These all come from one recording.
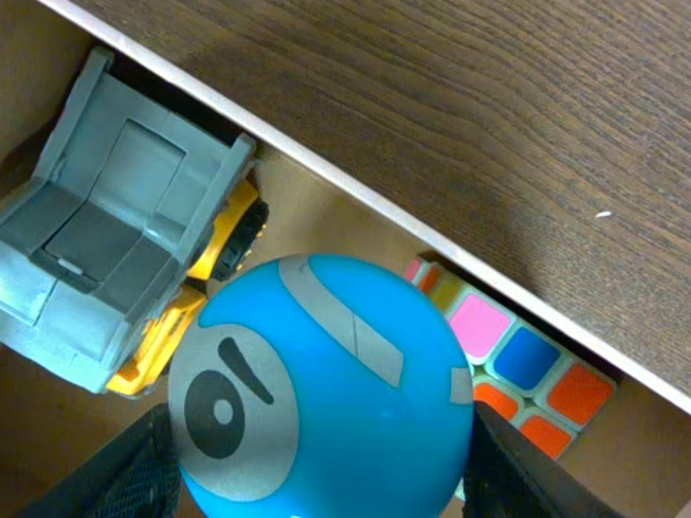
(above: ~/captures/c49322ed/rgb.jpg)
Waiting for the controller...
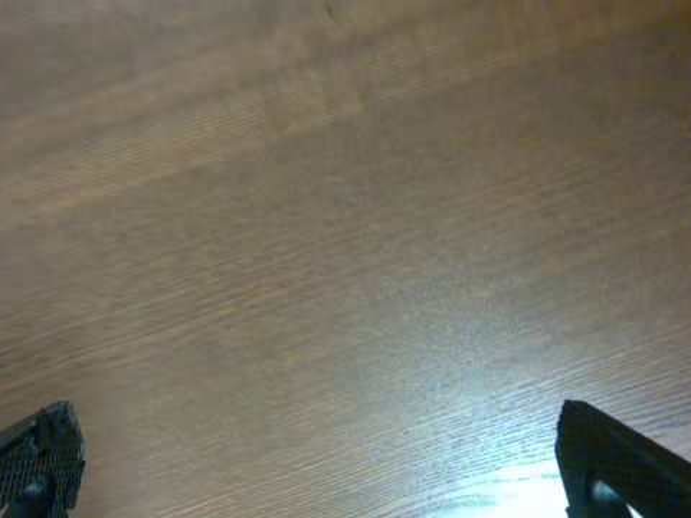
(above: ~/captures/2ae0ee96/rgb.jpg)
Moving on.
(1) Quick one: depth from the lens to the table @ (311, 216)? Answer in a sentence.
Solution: The table @ (311, 216) appears at a camera distance of 30 cm.
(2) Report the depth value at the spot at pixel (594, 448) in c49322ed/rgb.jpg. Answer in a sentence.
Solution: The z-distance from the camera to the spot at pixel (594, 448) in c49322ed/rgb.jpg is 14 cm.
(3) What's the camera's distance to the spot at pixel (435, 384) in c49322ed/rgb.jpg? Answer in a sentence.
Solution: The estimated depth of the spot at pixel (435, 384) in c49322ed/rgb.jpg from the camera is 8 cm.
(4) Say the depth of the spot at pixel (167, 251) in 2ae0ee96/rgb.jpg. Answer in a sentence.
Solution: The image puts the spot at pixel (167, 251) in 2ae0ee96/rgb.jpg at a depth of 28 cm.
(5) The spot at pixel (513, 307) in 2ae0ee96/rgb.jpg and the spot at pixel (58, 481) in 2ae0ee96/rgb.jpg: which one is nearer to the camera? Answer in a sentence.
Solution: Checking the spot at pixel (513, 307) in 2ae0ee96/rgb.jpg against the spot at pixel (58, 481) in 2ae0ee96/rgb.jpg, the one with less depth is the spot at pixel (58, 481) in 2ae0ee96/rgb.jpg.
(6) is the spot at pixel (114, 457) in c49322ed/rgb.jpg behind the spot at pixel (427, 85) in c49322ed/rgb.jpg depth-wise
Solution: No
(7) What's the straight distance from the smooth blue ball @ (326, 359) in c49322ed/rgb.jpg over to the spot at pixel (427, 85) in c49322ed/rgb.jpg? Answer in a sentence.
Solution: From the smooth blue ball @ (326, 359) in c49322ed/rgb.jpg to the spot at pixel (427, 85) in c49322ed/rgb.jpg it is 14 cm.
